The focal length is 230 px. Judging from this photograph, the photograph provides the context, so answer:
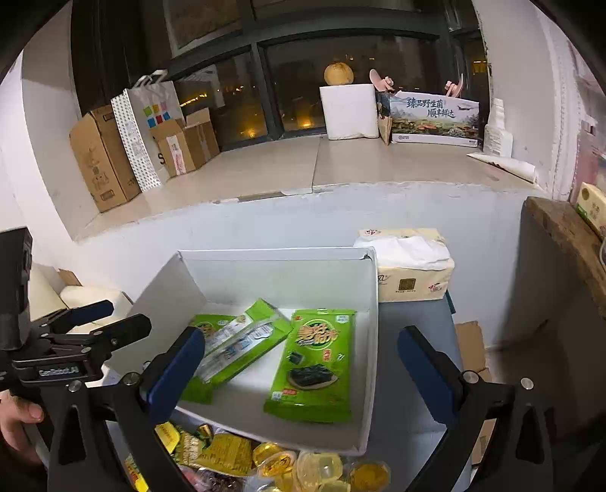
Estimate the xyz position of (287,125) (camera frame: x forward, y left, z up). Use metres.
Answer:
(0.802, 0.044, 0.535)

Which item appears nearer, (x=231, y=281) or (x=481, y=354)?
(x=231, y=281)

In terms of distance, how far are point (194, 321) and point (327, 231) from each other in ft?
0.939

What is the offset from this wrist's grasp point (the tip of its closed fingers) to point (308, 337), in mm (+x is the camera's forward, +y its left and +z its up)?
(144, -11, -55)

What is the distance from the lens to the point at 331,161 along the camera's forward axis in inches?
19.14

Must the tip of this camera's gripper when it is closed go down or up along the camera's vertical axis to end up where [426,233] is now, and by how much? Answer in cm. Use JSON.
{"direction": "up", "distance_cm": 7.9}

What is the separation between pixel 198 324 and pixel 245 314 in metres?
0.095

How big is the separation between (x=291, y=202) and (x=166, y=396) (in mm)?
372

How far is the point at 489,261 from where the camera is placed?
415mm

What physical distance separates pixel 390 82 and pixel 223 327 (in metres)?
0.840

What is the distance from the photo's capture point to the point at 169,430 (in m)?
0.191

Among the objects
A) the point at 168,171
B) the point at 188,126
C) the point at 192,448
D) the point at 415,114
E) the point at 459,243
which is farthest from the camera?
the point at 168,171

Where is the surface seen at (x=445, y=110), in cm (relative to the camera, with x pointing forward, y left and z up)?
(45.6, -41.6, 42.8)

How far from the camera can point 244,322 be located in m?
0.302

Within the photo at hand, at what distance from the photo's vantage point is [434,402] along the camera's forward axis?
64 millimetres

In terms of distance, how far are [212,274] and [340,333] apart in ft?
0.675

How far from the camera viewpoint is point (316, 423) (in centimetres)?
21.2

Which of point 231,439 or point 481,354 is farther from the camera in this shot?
point 481,354

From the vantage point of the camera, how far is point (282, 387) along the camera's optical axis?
0.230 m

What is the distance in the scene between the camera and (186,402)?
246 mm

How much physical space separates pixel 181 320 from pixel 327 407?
10.05 inches

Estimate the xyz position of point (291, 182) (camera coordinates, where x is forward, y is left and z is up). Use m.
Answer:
(0.421, 0.013, 0.150)

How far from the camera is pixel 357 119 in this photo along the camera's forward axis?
0.588m

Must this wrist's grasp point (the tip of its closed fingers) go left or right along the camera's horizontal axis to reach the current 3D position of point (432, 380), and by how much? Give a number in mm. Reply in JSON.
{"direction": "right", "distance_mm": 50}

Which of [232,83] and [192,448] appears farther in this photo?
[232,83]

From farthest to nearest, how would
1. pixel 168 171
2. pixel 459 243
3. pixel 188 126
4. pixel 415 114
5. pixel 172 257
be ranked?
pixel 168 171, pixel 188 126, pixel 415 114, pixel 459 243, pixel 172 257

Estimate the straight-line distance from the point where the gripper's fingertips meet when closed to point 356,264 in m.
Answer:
0.154
